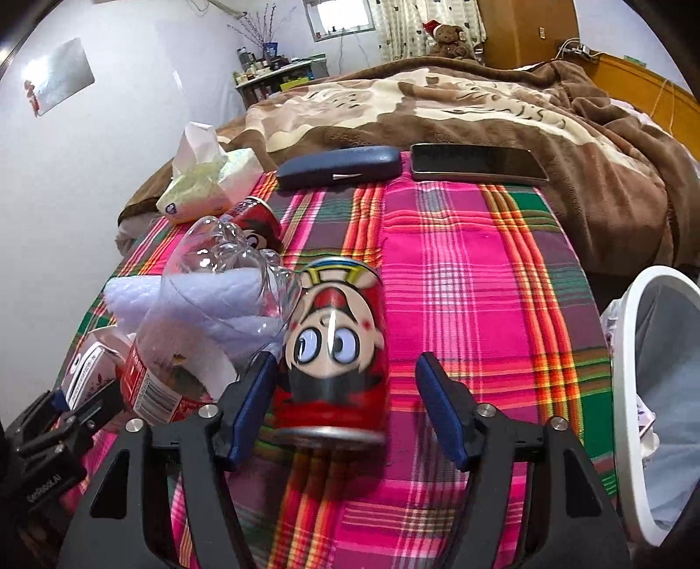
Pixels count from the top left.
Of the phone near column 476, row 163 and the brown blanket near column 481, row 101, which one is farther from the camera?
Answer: The brown blanket
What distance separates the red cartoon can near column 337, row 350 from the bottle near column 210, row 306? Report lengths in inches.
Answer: About 2.0 inches
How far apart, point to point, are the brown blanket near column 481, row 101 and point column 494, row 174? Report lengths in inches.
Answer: About 23.7 inches
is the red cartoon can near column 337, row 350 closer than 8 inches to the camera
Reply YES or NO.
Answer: YES
